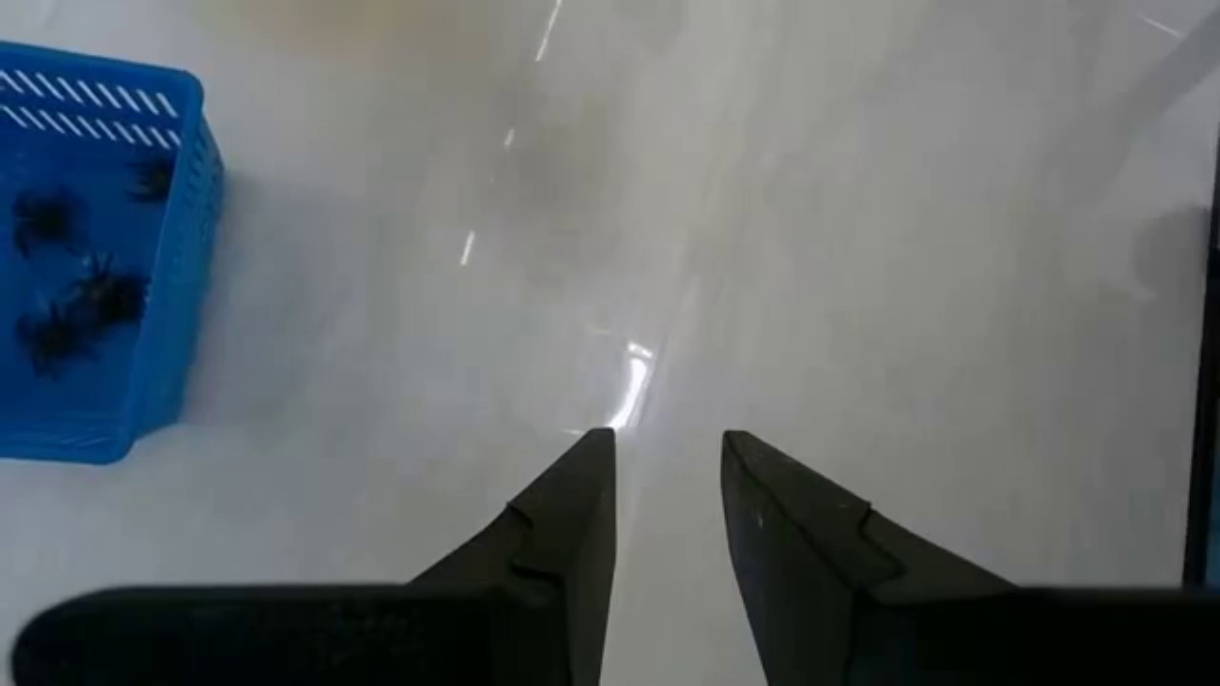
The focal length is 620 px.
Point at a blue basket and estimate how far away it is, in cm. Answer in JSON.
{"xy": [100, 115], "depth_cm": 26.2}
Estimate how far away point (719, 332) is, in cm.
32.6
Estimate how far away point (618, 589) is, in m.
0.299
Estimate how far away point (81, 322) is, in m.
0.269
